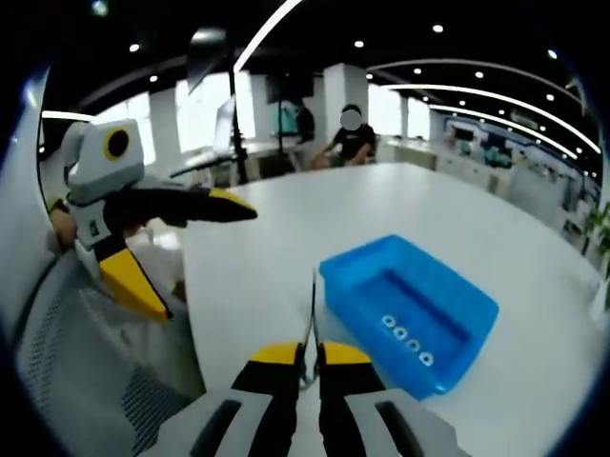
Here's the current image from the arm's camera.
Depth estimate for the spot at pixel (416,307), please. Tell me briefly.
The camera is separated from the spot at pixel (416,307) by 0.204 m.

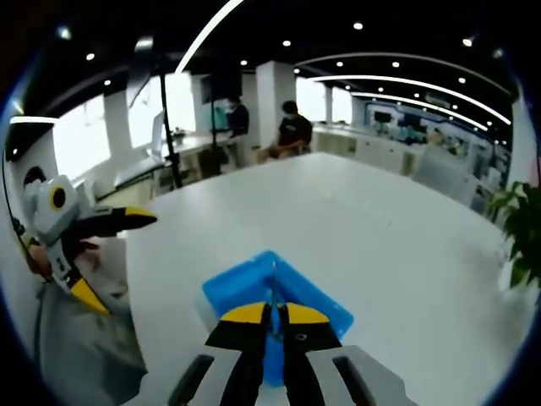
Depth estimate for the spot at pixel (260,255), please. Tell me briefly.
The camera is separated from the spot at pixel (260,255) by 0.270 m.

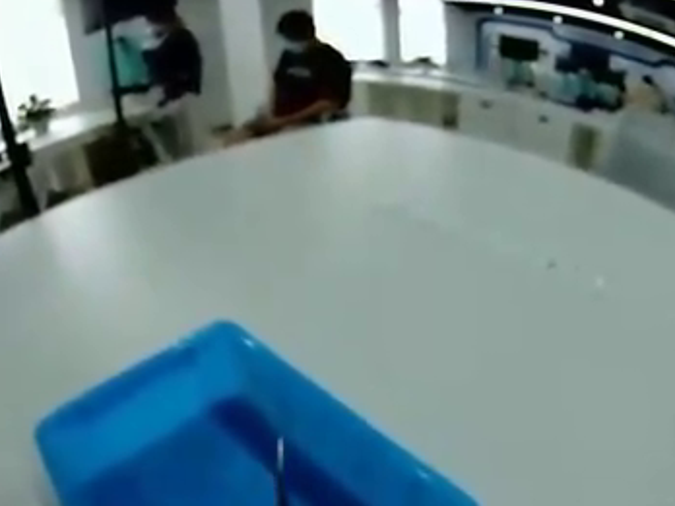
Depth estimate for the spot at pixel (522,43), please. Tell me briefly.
The camera is separated from the spot at pixel (522,43) by 4.063 m.

